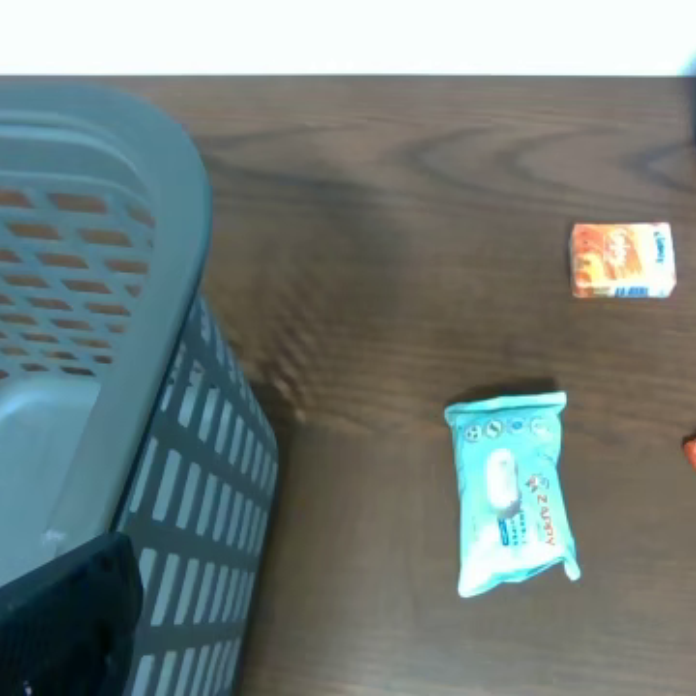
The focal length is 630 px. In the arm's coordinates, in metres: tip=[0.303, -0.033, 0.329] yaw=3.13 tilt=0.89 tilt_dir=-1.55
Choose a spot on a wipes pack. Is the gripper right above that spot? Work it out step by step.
Wipes pack: at (517, 540)
Going straight down, the gripper lands at: (448, 625)
Error right in the image ≈ 0.043 m
Error up in the image ≈ 0.050 m
Image right, in the arm's axes = (cos(yaw), sin(yaw)) = (cos(3.13), sin(3.13)) = (-1.000, 0.012)
Image up, in the arm's axes = (-sin(yaw), cos(yaw)) = (-0.012, -1.000)
Move = error right · image right + error up · image up = 0.043 · (-1.000, 0.012) + 0.050 · (-0.012, -1.000) = (-0.044, -0.049) m
Goal = tip + move = (0.303, -0.033) + (-0.044, -0.049) = (0.259, -0.082) m
Length of the move = √((-0.044)² + (-0.049)²) = 0.066 m
Lined up (within 0.02 m)? 0.066 ≥ 0.02, so no
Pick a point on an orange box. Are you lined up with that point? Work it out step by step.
Orange box: at (625, 250)
Going straight down, the gripper lands at: (448, 625)
Error right in the image ≈ 0.135 m
Error up in the image ≈ 0.263 m
Image right, in the arm's axes = (cos(yaw), sin(yaw)) = (cos(3.13), sin(3.13)) = (-1.000, 0.012)
Image up, in the arm's axes = (-sin(yaw), cos(yaw)) = (-0.012, -1.000)
Move = error right · image right + error up · image up = 0.135 · (-1.000, 0.012) + 0.263 · (-0.012, -1.000) = (-0.138, -0.261) m
Goal = tip + move = (0.303, -0.033) + (-0.138, -0.261) = (0.165, -0.294) m
Length of the move = √((-0.138)² + (-0.261)²) = 0.295 m
Lined up (within 0.02 m)? 0.295 ≥ 0.02, so no
